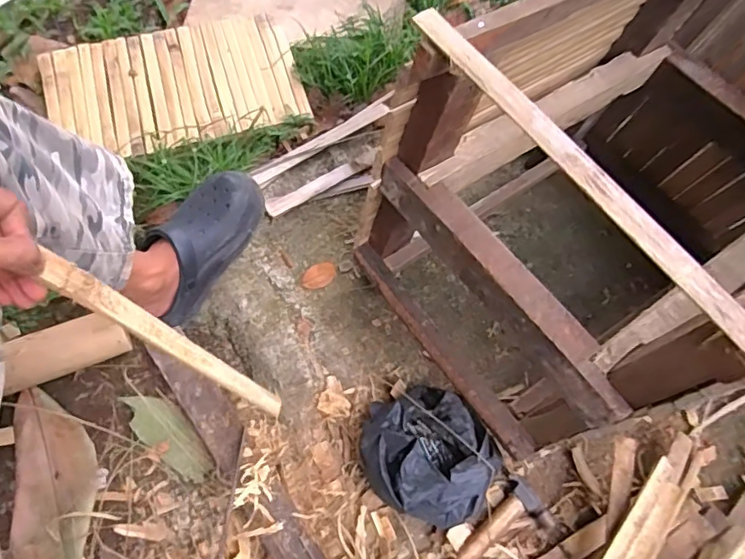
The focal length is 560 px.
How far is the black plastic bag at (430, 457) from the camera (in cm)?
73.1
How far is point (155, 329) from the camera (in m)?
0.522
